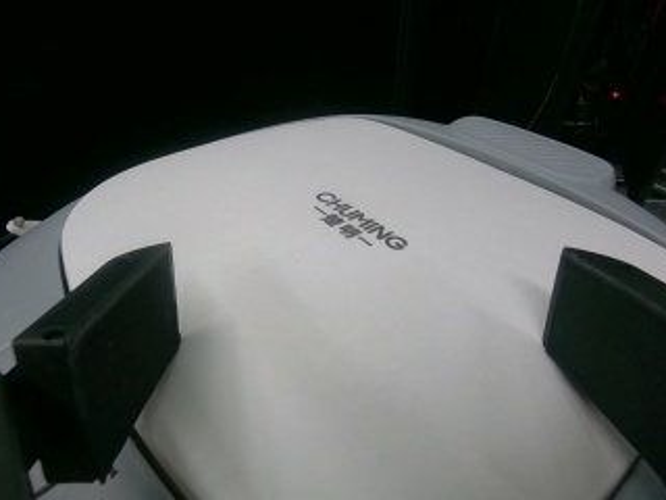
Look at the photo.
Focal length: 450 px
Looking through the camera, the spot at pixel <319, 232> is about 5.5 inches away.
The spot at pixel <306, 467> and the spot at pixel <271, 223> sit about 3.2 inches from each other.
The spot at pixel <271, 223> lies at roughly 5.7 inches from the camera.
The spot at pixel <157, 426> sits 3.3 inches from the camera.
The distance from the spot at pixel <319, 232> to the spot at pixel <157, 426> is 2.9 inches.
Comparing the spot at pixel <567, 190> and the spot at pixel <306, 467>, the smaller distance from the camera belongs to the spot at pixel <306, 467>.
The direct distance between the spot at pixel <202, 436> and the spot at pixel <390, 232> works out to 3.2 inches.
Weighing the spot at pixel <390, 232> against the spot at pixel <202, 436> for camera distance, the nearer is the spot at pixel <202, 436>.
